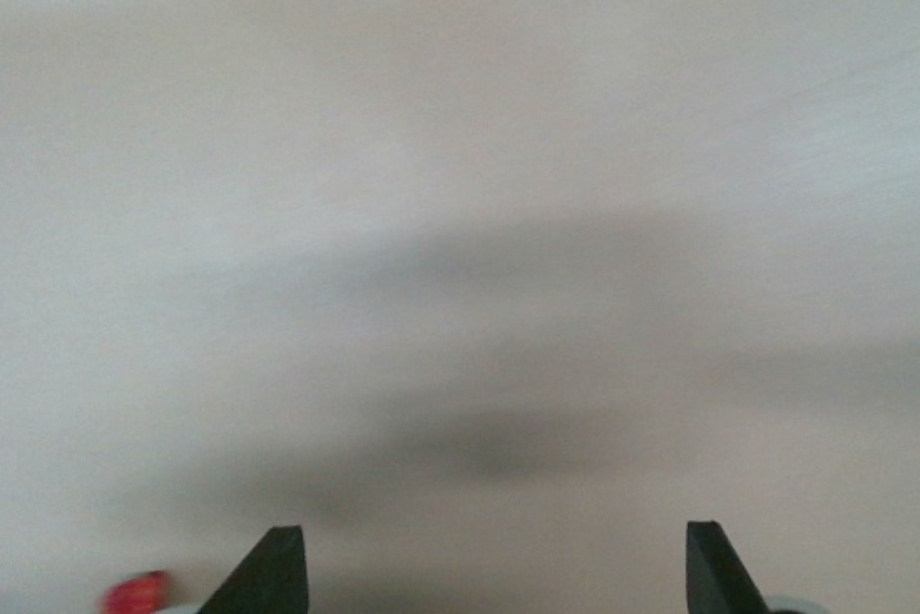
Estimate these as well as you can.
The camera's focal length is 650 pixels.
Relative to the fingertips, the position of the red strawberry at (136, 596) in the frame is lower.
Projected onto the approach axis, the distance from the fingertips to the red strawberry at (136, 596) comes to 19.3 centimeters.
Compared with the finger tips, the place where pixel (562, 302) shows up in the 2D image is higher.
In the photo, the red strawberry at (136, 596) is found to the left of the gripper.
